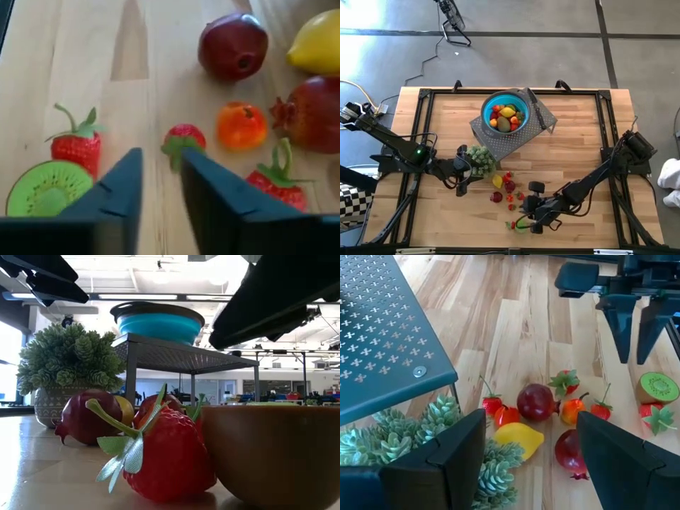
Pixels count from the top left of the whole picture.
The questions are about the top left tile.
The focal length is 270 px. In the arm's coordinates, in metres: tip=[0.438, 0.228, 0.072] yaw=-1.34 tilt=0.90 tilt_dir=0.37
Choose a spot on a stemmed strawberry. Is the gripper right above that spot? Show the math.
Stemmed strawberry: pixel (75, 145)
Going straight down, the gripper lands at: (175, 196)
Offset right in the picture ≈ -0.057 m
Offset up in the picture ≈ 0.026 m
Picture right, in the arm's axes = (cos(yaw), sin(yaw)) = (cos(-1.34), sin(-1.34)) = (0.229, -0.973)
Picture up, in the arm's axes = (-sin(yaw), cos(yaw)) = (0.973, 0.229)
Move = offset right × picture right + offset up × picture up = -0.057 × (0.229, -0.973) + 0.026 × (0.973, 0.229) = (0.012, 0.061) m
Target = tip + move = (0.438, 0.228) + (0.012, 0.061) = (0.450, 0.289) m
Length of the move = √(0.012² + 0.061²) = 0.062 m
Lined up (within 0.02 m)? 0.062 ≥ 0.02, so no
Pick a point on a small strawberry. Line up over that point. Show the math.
Small strawberry: pixel (184, 140)
Going straight down, the gripper lands at: (175, 196)
Offset right in the picture ≈ 0.009 m
Offset up in the picture ≈ 0.029 m
Picture right, in the arm's axes = (cos(yaw), sin(yaw)) = (cos(-1.34), sin(-1.34)) = (0.229, -0.973)
Picture up, in the arm's axes = (-sin(yaw), cos(yaw)) = (0.973, 0.229)
Move = offset right × picture right + offset up × picture up = 0.009 × (0.229, -0.973) + 0.029 × (0.973, 0.229) = (0.030, -0.002) m
Target = tip + move = (0.438, 0.228) + (0.030, -0.002) = (0.468, 0.226) m
Length of the move = √(0.030² + (-0.002)²) = 0.030 m
Lined up before moving (within 0.02 m)? 0.030 ≥ 0.02, so no
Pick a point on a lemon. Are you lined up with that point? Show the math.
Lemon: pixel (331, 39)
Going straight down, the gripper lands at: (175, 196)
Offset right in the picture ≈ 0.106 m
Offset up in the picture ≈ 0.086 m
Picture right, in the arm's axes = (cos(yaw), sin(yaw)) = (cos(-1.34), sin(-1.34)) = (0.229, -0.973)
Picture up, in the arm's axes = (-sin(yaw), cos(yaw)) = (0.973, 0.229)
Move = offset right × picture right + offset up × picture up = 0.106 × (0.229, -0.973) + 0.086 × (0.973, 0.229) = (0.108, -0.083) m
Target = tip + move = (0.438, 0.228) + (0.108, -0.083) = (0.546, 0.145) m
Length of the move = √(0.108² + (-0.083)²) = 0.136 m
Lined up (within 0.02 m)? 0.136 ≥ 0.02, so no
